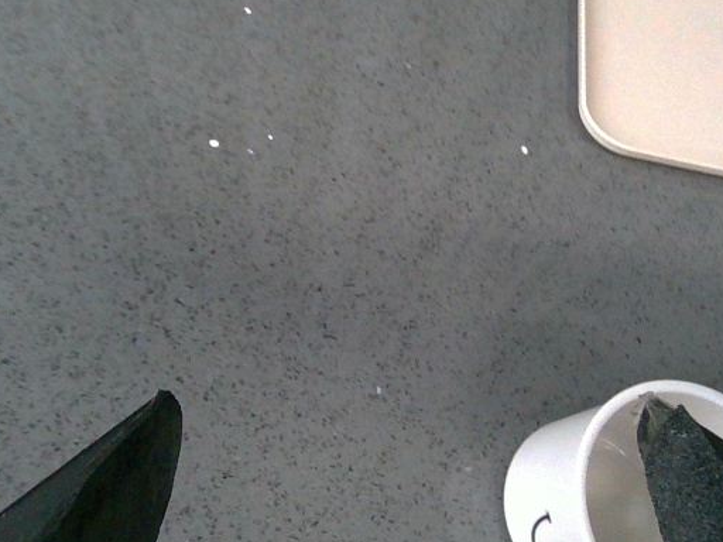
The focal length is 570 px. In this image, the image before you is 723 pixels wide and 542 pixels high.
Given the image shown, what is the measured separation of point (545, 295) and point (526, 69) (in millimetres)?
170

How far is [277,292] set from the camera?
0.30m

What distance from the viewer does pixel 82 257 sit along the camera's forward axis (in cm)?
29.0

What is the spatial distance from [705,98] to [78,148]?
418mm

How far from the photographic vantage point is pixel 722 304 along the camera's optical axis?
0.33m

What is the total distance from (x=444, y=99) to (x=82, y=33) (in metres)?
0.23

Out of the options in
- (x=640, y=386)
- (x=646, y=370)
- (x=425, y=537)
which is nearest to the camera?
(x=640, y=386)

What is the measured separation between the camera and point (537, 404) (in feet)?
0.96

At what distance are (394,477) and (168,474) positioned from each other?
0.627 ft

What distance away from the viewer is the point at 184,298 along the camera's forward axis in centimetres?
28.8

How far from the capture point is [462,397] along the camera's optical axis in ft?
0.94

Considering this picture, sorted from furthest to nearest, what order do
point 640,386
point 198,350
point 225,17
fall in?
point 225,17 > point 198,350 > point 640,386

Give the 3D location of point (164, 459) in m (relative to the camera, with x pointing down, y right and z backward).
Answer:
(0.031, -0.032, -0.091)

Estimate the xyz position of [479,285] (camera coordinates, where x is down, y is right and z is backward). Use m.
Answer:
(0.008, 0.066, -0.316)

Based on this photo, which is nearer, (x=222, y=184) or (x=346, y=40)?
(x=222, y=184)

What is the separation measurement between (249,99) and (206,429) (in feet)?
0.66

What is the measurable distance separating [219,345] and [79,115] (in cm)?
16.5

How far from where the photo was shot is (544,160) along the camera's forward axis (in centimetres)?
36.1

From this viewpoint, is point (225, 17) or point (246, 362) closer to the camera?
point (246, 362)

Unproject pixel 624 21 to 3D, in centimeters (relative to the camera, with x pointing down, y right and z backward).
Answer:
(-18.7, 19.7, -43.0)

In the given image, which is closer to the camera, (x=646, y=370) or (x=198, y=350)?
(x=198, y=350)

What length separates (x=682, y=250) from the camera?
0.35 m

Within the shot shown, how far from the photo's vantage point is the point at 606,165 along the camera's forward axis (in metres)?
0.37
